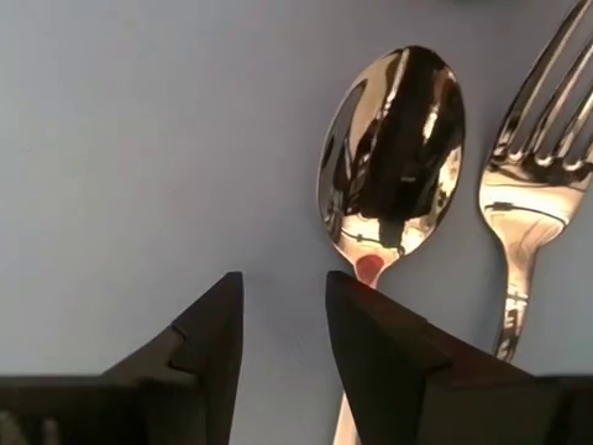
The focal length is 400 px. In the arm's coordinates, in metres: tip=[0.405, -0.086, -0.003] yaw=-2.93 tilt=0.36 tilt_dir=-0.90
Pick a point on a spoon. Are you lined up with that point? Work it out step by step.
Spoon: at (394, 148)
Going straight down, the gripper lands at: (294, 288)
Gap right in the picture ≈ 0.025 m
Gap up in the picture ≈ 0.037 m
Picture right, in the arm's axes = (cos(yaw), sin(yaw)) = (cos(-2.93), sin(-2.93)) = (-0.978, -0.210)
Picture up, in the arm's axes = (-sin(yaw), cos(yaw)) = (0.210, -0.978)
Move = gap right * picture right + gap up * picture up = 0.025 * (-0.978, -0.210) + 0.037 * (0.210, -0.978) = (-0.017, -0.041) m
Target = tip + move = (0.405, -0.086) + (-0.017, -0.041) = (0.388, -0.127) m
Distance to move = sqrt((-0.017)^2 + (-0.041)^2) = 0.044 m
Lined up (within 0.02 m)? 0.044 >= 0.02, so no
